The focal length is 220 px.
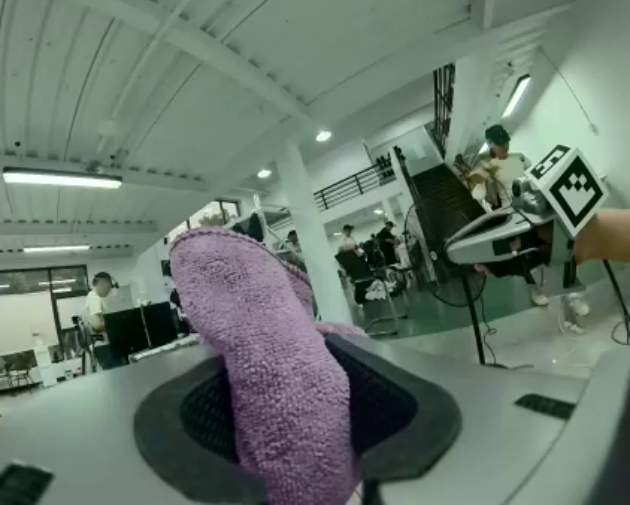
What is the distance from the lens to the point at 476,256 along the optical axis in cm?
23.5

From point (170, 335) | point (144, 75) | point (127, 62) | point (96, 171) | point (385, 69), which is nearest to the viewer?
point (127, 62)

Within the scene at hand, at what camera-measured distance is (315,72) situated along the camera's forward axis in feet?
5.580

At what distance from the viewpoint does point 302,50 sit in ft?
4.607

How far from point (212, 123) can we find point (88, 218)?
2941 millimetres

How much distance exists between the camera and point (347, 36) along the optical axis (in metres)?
1.364

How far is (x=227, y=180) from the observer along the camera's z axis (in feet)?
9.280

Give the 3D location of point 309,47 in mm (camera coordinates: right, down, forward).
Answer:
(-7, -1649, 1389)

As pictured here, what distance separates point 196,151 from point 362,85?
200.7cm

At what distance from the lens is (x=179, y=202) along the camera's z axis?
10.862 feet

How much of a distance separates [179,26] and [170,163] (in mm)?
1849

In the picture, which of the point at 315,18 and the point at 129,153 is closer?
the point at 315,18

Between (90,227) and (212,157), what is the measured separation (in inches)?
107.15

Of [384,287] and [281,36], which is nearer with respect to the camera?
[281,36]

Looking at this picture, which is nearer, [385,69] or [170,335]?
[385,69]

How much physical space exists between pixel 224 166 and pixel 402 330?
296.7 centimetres

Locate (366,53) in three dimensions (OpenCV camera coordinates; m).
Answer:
(0.518, -1.795, 1.587)

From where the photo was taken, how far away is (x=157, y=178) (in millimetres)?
2374

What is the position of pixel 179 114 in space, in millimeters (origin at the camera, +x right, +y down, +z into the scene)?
(-1252, -1270, 1640)

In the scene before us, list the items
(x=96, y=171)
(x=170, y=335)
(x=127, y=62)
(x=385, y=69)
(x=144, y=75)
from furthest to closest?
(x=170, y=335)
(x=385, y=69)
(x=96, y=171)
(x=144, y=75)
(x=127, y=62)

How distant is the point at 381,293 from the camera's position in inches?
88.22

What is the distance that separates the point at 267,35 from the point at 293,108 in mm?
746

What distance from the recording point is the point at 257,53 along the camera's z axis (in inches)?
51.42
